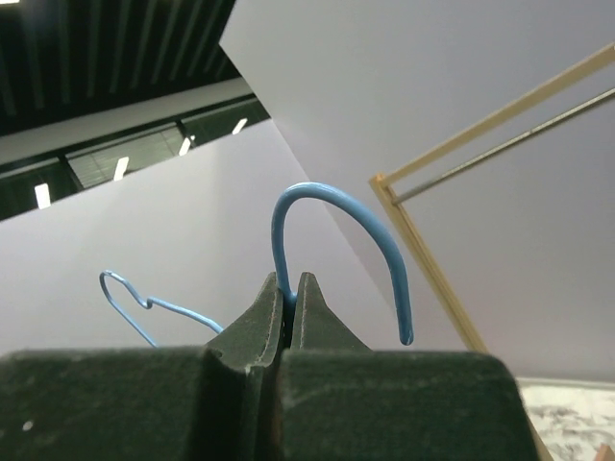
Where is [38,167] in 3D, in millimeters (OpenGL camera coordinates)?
(-1712, 410, -2354)

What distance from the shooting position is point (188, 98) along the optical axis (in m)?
3.005

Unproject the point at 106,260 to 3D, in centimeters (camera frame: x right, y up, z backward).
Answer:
(-45.2, -6.2, -83.0)

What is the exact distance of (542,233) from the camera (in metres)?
0.737

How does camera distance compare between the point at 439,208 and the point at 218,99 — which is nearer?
the point at 439,208

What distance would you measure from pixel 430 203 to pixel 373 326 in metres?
0.421

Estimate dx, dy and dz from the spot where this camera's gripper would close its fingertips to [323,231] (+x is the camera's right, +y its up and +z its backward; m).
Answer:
(0.045, 0.022, -0.974)

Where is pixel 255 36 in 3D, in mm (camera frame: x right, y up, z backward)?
(-152, 539, -1033)

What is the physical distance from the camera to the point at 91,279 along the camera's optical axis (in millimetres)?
808

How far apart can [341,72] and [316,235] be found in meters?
0.451

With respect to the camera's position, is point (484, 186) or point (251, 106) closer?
point (484, 186)

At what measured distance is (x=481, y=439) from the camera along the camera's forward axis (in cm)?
3.0

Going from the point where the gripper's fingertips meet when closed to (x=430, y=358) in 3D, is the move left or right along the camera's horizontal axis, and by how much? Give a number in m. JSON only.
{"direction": "right", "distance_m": 0.017}

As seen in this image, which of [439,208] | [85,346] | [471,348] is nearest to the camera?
[471,348]

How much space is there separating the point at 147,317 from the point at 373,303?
2.072 ft

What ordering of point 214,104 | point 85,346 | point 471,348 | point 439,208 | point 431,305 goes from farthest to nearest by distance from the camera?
1. point 214,104
2. point 431,305
3. point 439,208
4. point 85,346
5. point 471,348

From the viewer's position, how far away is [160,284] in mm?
869

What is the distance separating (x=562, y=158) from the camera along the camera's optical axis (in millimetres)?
655

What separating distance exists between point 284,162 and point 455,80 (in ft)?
1.830

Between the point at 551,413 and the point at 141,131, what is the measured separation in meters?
2.865

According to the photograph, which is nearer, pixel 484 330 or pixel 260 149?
pixel 484 330

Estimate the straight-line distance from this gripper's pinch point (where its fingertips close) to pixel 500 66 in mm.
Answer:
659

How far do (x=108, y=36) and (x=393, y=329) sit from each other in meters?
2.321

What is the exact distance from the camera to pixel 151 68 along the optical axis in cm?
264.6

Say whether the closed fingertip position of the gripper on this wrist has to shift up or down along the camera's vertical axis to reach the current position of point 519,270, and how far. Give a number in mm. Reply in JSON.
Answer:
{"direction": "down", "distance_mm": 62}

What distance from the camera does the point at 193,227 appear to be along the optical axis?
942mm

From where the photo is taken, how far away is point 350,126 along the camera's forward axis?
3.061 feet
